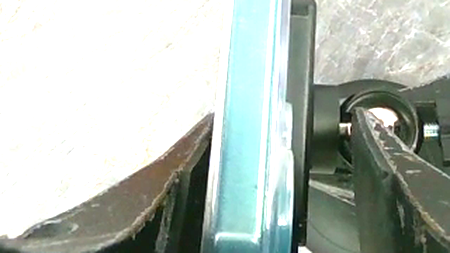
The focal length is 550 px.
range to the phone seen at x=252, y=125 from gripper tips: 5.8 cm.
